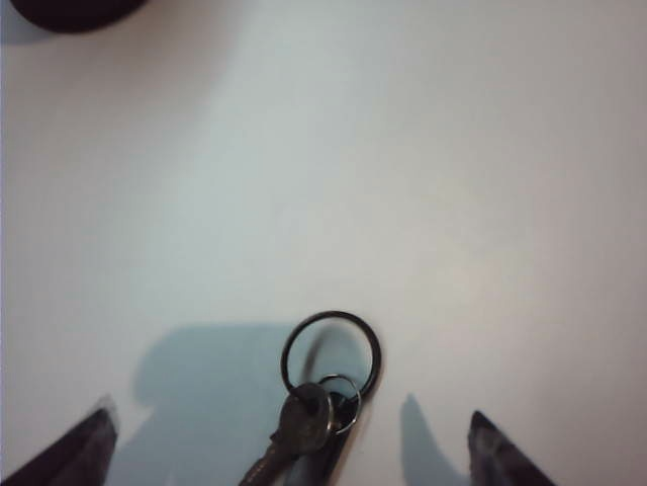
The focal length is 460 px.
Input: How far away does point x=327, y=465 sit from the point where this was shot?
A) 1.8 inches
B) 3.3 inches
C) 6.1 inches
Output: C
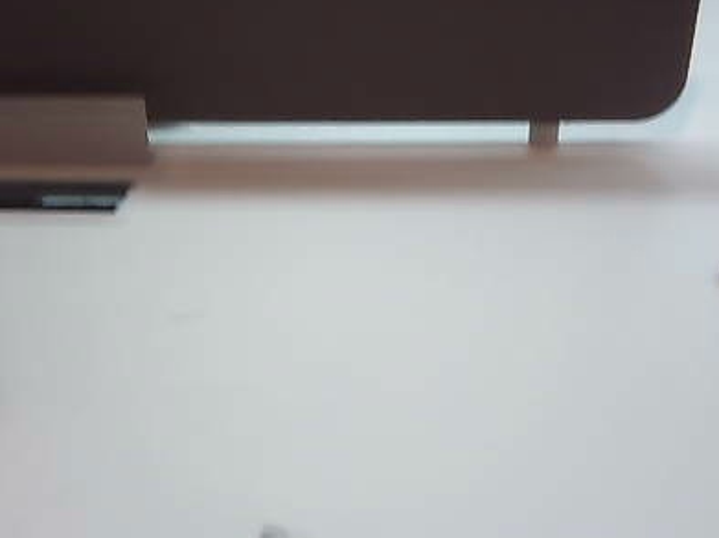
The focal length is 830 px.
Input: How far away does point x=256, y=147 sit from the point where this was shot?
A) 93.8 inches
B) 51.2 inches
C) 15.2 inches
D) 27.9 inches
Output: D
